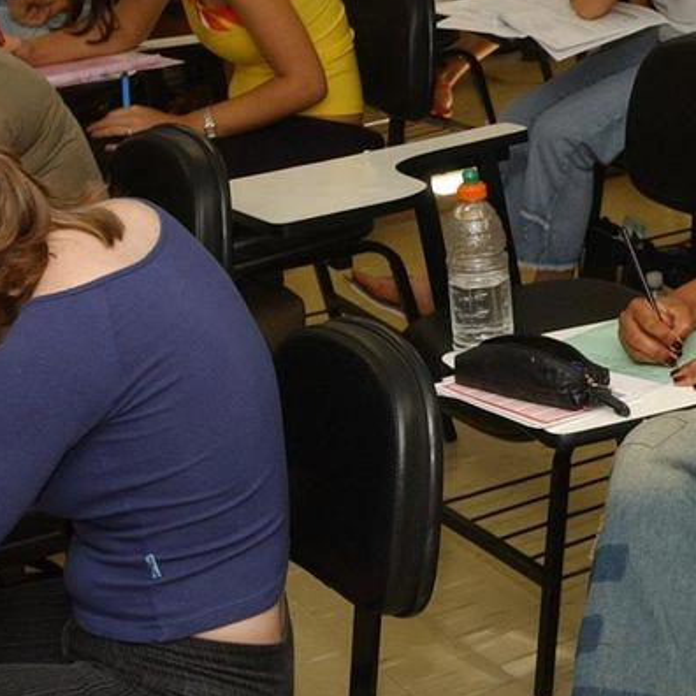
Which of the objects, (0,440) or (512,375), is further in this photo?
(512,375)

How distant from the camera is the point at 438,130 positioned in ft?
18.9

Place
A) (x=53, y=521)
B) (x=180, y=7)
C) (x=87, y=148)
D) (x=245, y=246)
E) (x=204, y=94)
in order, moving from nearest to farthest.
(x=53, y=521)
(x=87, y=148)
(x=245, y=246)
(x=204, y=94)
(x=180, y=7)

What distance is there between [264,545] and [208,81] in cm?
285

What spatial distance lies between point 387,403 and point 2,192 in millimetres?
426

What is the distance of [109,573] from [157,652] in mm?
91

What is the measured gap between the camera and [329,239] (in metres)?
3.54

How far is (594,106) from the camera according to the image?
12.3ft

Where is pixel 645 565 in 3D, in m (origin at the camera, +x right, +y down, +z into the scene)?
(0.31, 0.23, 1.99)

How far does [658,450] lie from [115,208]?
2.12 feet

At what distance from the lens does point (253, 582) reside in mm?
1879

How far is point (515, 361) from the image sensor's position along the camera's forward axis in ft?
7.37

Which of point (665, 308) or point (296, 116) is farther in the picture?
point (296, 116)

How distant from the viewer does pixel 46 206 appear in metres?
1.87

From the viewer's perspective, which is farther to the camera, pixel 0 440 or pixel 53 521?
pixel 53 521

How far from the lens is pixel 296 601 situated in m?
3.19

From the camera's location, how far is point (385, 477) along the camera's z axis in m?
1.86

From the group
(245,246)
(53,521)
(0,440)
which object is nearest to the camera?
(0,440)

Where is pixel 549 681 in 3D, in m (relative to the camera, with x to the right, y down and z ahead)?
(0.30, 0.49, 2.82)

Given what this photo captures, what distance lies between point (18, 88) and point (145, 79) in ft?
4.55

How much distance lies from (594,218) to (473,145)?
70 cm

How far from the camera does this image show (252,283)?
355 cm

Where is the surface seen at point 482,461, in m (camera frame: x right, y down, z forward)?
(0.26, 0.21, 3.60)
